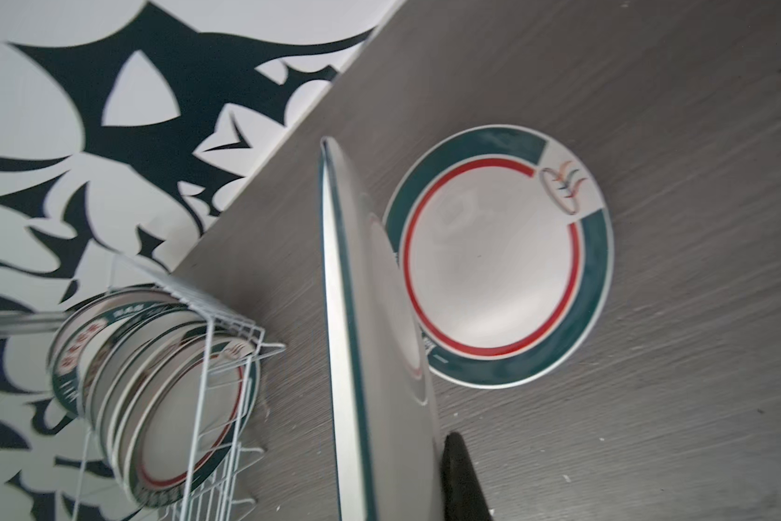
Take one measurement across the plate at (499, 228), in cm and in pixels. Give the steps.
Real size ≈ 20.3 cm
Opposite edges: (468, 130), (545, 373)
Apparent size = sqrt((545 - 468)^2 + (373 - 130)^2) = 255 px
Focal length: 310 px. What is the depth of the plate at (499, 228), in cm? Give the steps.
Depth = focal length * real size / apparent size = 310 * 20.3 / 255 = 24.7 cm
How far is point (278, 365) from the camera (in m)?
0.455
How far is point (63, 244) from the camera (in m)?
0.533
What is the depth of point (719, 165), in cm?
21.5
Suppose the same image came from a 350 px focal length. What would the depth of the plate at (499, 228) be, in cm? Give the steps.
Depth = focal length * real size / apparent size = 350 * 20.3 / 255 = 27.9 cm
